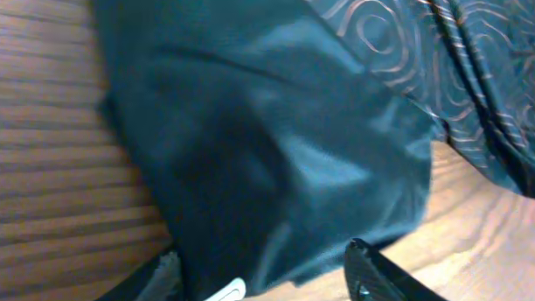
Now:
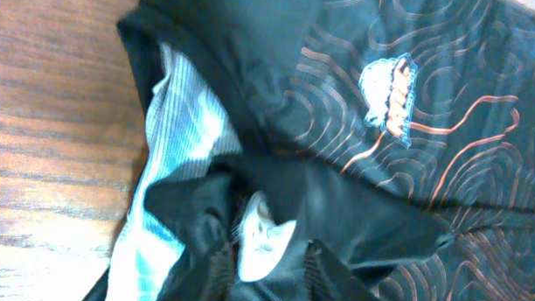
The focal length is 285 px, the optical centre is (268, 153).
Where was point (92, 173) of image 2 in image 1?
out of view
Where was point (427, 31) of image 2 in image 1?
out of view
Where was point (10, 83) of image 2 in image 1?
out of view
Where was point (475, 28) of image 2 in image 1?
out of view
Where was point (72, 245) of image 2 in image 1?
out of view
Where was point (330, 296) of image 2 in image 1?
on the gripper
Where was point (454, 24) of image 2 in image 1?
out of view
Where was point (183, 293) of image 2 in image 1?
on the gripper
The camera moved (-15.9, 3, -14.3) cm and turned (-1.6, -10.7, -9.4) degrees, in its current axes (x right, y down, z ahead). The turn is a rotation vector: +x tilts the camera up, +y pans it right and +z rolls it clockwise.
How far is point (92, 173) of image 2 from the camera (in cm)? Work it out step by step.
Match in image 1: out of view, so can't triangulate
Depth by eye ≈ 14.5 cm
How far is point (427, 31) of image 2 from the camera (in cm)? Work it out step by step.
Match in image 1: out of view, so can't triangulate
Depth by eye ≈ 25.4 cm
